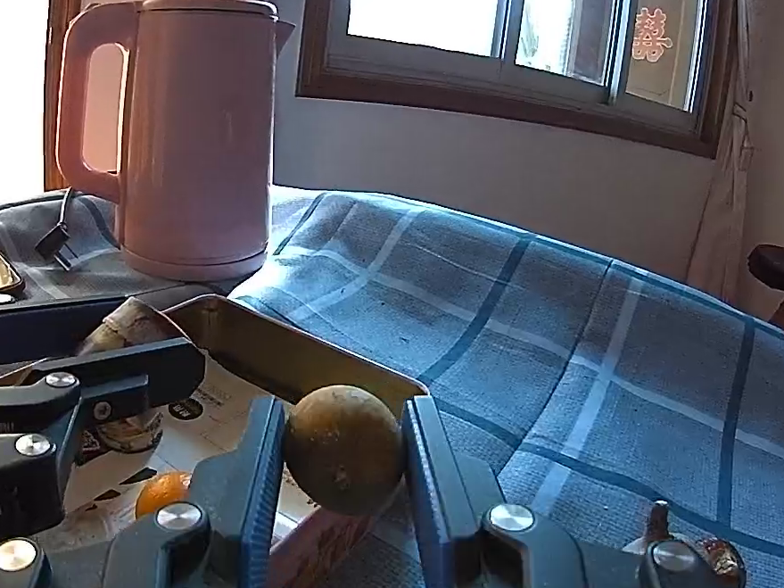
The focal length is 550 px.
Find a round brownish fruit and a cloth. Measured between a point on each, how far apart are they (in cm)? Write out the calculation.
Round brownish fruit: pixel (343, 459), depth ≈ 10.6 cm
Cloth: pixel (601, 382), depth ≈ 33.6 cm
Offset across the image ≈ 18.1 cm
Depth offset = 33.6 − 10.6 = 23.0 cm
Straight-line distance = √(offset across the image² + depth offset²) = √(18.1² + 23.0²) = 29.3 cm
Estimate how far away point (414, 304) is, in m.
0.423
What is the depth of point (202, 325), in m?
0.320
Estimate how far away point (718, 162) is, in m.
1.892
